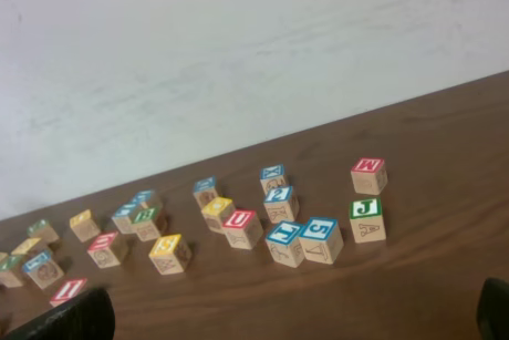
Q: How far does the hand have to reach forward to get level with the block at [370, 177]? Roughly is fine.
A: 296 millimeters
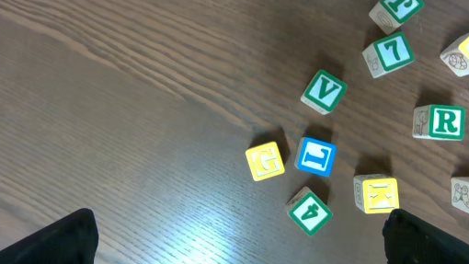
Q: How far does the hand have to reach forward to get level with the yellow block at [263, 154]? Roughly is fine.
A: 164 millimeters
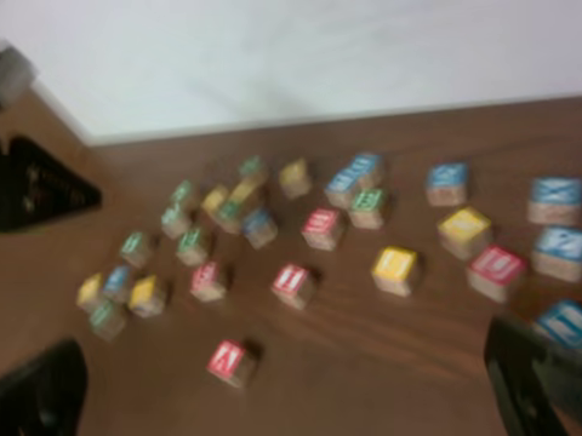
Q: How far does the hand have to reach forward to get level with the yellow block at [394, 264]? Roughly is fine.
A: 246 millimeters
